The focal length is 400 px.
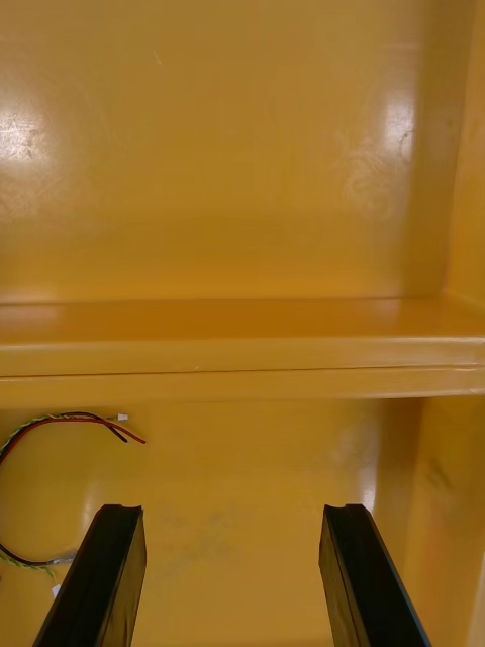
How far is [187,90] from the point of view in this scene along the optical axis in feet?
0.679

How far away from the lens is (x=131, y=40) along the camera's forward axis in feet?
0.656

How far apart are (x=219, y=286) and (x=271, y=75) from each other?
0.377ft

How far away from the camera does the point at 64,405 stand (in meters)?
0.179

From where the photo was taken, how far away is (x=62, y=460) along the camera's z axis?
25.5cm

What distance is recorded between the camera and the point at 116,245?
22.5 centimetres

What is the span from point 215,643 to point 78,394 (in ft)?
0.820

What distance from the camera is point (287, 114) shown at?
0.212m

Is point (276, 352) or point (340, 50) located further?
point (340, 50)

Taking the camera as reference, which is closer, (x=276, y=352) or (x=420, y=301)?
(x=276, y=352)

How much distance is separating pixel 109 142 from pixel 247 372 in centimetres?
14.2

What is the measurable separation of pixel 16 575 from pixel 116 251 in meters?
0.238

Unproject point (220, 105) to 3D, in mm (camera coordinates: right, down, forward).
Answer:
(-7, -115, 209)

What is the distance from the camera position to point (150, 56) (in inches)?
7.95

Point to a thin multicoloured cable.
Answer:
(59, 419)

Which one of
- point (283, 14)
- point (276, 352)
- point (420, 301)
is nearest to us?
point (276, 352)

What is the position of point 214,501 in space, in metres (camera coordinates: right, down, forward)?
(-0.013, 0.121, 0.269)

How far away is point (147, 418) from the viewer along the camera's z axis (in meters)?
0.252
